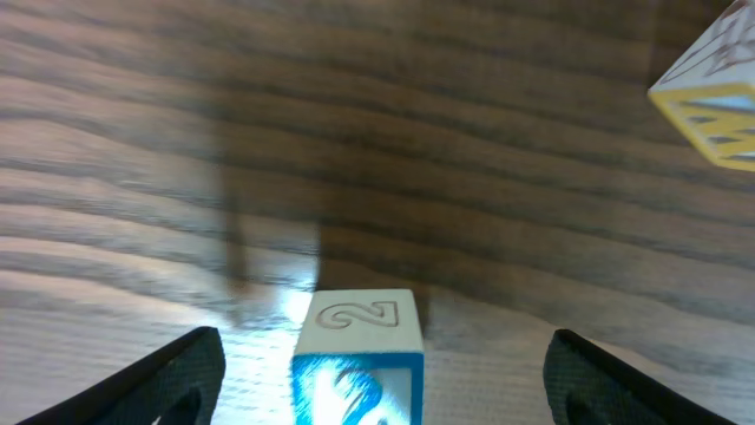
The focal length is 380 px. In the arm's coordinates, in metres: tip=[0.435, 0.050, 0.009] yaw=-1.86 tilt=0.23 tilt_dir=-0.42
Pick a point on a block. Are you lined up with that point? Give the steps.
Block: pixel (358, 364)
Spot straight below the gripper: (377, 348)
Error right in the picture ≈ -0.004 m
Error up in the picture ≈ 0.004 m
Picture right, in the arm's axes = (cos(yaw), sin(yaw)) = (cos(-1.86), sin(-1.86)) = (-0.285, -0.958)
Picture up, in the arm's axes = (-sin(yaw), cos(yaw)) = (0.958, -0.285)
Move = error right × picture right + error up × picture up = -0.004 × (-0.285, -0.958) + 0.004 × (0.958, -0.285) = (0.005, 0.003) m
Goal = tip + move = (0.435, 0.050) + (0.005, 0.003) = (0.440, 0.053) m
Length of the move = √(0.005² + 0.003²) = 0.006 m
Lined up (within 0.02 m)? 0.006 < 0.02, so yes
